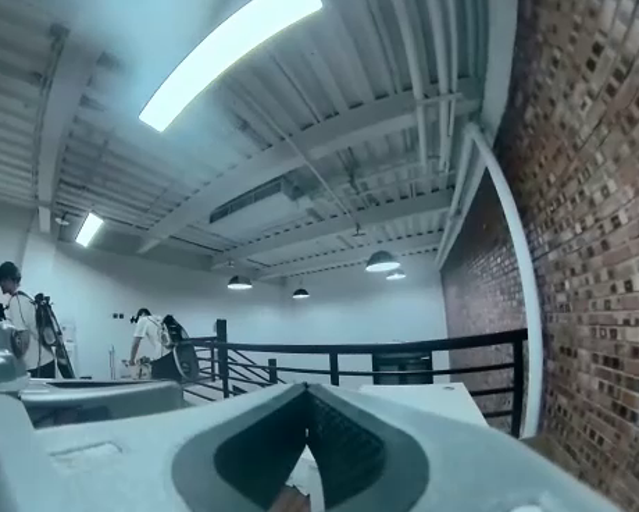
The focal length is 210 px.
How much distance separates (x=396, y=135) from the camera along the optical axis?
7.018ft

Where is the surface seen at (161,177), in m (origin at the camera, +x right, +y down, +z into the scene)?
(-1.991, -1.062, 2.260)

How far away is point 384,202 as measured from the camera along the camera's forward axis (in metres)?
3.48

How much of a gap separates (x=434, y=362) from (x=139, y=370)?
718.5cm

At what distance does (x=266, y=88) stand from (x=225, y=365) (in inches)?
113.89

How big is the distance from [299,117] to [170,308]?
4.46 metres

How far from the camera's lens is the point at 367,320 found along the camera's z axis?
20.363ft

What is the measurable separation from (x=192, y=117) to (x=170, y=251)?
3.65 m

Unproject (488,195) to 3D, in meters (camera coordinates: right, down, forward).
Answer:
(1.652, -0.632, 1.767)

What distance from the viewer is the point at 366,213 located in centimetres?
359.7

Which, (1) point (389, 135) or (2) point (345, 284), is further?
(2) point (345, 284)

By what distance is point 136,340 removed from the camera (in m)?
1.84

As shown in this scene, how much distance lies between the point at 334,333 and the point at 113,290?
6.00m

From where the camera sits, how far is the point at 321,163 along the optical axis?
2.52 meters

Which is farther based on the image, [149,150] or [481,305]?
[481,305]

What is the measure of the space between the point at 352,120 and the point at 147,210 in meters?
3.28

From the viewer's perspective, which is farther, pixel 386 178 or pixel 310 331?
pixel 310 331

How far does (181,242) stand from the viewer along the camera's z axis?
414.9 cm

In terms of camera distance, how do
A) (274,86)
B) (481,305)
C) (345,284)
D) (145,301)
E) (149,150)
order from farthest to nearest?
(345,284)
(145,301)
(481,305)
(149,150)
(274,86)

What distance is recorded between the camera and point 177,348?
1892 mm

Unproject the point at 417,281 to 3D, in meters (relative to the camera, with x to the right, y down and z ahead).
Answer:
(2.965, 0.730, 6.045)

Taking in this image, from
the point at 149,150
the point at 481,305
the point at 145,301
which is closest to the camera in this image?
the point at 149,150

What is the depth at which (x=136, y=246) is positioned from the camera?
3.52 m
